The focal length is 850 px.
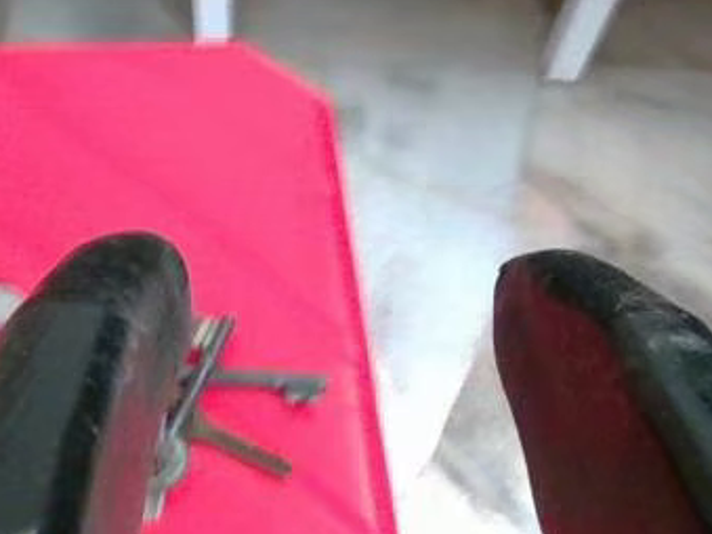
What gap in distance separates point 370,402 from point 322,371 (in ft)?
0.061

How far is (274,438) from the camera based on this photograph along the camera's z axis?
0.846 ft

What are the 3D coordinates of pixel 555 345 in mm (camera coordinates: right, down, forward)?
(19, 8, 84)

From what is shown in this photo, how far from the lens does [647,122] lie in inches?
39.14

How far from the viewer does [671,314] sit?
0.252 ft

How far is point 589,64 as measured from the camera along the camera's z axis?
1.032 meters

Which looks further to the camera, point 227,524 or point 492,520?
point 492,520

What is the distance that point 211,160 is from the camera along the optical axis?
323mm

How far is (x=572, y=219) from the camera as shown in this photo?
908 mm

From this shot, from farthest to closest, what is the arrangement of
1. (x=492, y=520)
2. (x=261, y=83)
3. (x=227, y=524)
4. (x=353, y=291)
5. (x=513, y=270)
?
(x=492, y=520) > (x=261, y=83) > (x=353, y=291) > (x=227, y=524) > (x=513, y=270)

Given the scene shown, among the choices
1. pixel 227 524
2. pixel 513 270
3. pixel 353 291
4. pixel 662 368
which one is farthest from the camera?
pixel 353 291

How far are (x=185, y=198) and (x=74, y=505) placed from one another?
263mm

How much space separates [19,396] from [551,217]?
0.878 meters

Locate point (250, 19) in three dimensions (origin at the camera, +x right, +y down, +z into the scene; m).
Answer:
(-0.130, -0.299, 1.015)

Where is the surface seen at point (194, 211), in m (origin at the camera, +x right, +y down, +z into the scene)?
(-0.061, -0.020, 0.309)

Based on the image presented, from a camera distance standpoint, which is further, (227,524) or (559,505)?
(227,524)

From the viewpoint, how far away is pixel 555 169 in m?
0.941

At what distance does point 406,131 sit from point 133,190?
66.3 centimetres

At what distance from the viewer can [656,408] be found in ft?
0.219

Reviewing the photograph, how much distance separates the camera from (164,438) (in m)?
0.247

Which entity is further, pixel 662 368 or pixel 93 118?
pixel 93 118

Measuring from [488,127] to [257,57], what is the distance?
640 mm

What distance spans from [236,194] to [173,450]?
0.353 ft
